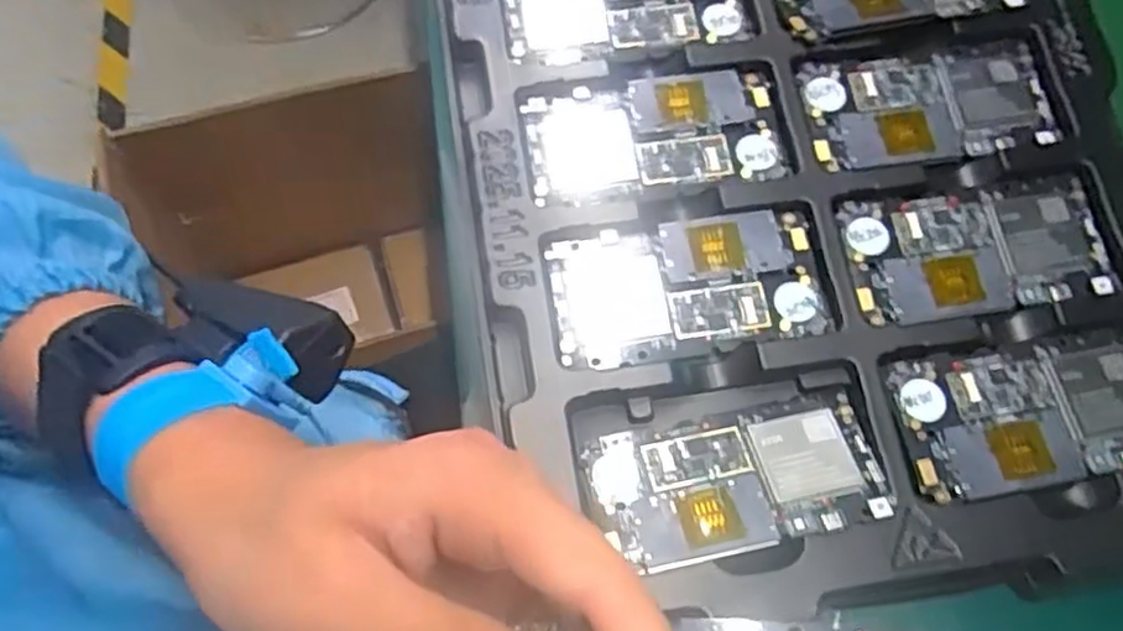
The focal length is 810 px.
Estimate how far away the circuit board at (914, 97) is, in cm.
41.4
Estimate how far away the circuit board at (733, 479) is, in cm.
34.6
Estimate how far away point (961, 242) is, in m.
0.388
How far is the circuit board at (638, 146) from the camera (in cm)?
40.2
